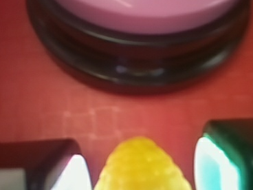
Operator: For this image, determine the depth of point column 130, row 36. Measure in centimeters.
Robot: It's about 5.9 cm away.
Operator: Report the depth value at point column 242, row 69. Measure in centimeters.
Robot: 8.5 cm.
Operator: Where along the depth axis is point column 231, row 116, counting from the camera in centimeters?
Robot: Maybe 8.0 cm.
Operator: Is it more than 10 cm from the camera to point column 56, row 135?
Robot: no
